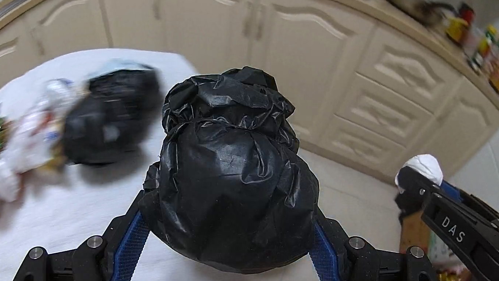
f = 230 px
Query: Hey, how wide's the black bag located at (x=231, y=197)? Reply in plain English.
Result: The real-world width of the black bag located at (x=231, y=197) is close to 69 millimeters.
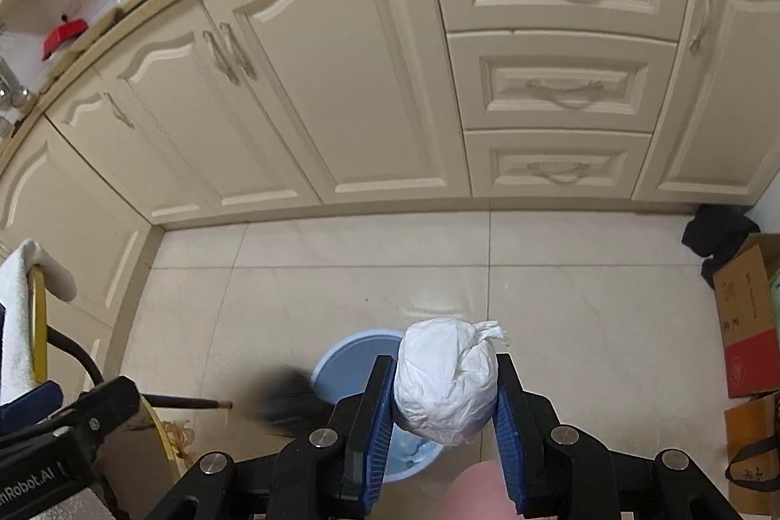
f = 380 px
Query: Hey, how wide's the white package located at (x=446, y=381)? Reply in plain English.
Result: The real-world width of the white package located at (x=446, y=381) is close to 28 millimeters.
